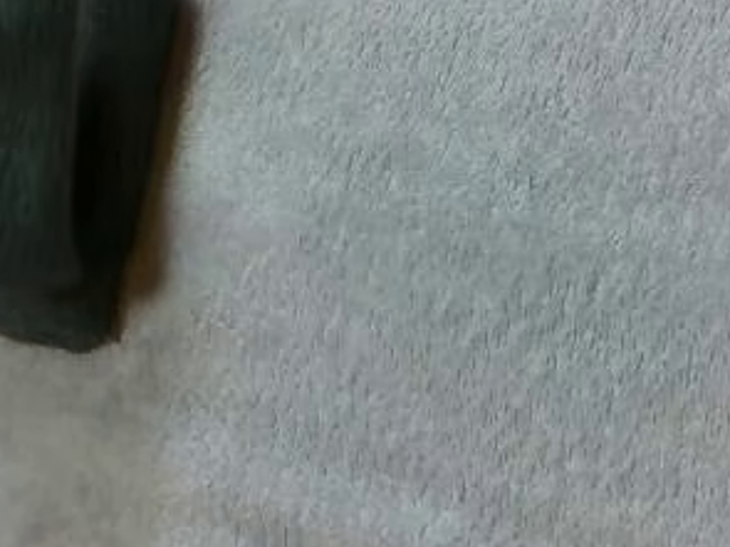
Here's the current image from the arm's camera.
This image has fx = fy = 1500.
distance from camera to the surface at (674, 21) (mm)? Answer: 433 mm
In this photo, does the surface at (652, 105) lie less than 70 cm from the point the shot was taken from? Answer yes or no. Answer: Yes
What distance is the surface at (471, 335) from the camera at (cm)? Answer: 44.3 cm
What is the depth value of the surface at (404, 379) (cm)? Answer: 45.3 cm
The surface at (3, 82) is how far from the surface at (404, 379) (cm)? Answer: 15.4 cm
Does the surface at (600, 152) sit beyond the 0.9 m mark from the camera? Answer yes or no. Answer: No
